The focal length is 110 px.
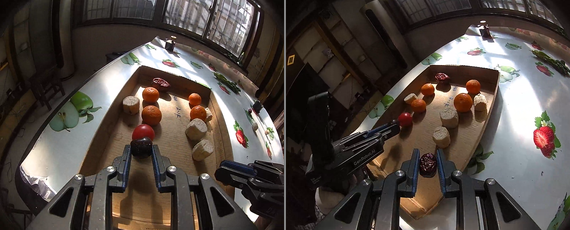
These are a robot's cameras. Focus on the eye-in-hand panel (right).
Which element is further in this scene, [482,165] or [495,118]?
[495,118]

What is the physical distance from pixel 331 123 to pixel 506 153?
2.219 meters

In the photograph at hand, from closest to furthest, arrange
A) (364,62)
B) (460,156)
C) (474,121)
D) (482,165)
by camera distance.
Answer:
(482,165) → (460,156) → (474,121) → (364,62)

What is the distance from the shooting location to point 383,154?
0.220 m

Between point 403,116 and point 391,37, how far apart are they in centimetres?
179.1

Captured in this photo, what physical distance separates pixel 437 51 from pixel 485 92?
11.60 inches

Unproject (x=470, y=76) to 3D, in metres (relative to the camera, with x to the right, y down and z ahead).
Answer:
(0.103, -0.095, 0.245)

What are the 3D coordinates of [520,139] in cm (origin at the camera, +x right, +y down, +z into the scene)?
(15.3, 3.6, 13.2)

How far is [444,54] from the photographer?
404 mm

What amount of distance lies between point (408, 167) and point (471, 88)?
0.193m

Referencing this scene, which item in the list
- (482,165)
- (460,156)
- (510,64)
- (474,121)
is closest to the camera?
(482,165)

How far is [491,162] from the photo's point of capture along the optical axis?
0.135 metres

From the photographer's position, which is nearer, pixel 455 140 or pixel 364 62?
pixel 455 140

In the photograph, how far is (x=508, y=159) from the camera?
4.91 inches

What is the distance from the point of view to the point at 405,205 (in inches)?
5.09

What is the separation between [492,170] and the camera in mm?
127

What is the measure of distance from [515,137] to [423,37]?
1.888m

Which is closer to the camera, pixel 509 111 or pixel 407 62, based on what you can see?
pixel 509 111

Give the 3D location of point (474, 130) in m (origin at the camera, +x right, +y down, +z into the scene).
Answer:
(0.078, 0.027, 0.177)

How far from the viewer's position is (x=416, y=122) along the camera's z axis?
0.238 metres

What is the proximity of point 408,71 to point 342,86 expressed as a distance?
122.6 cm

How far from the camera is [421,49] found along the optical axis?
1.735 m

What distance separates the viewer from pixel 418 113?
0.252 meters
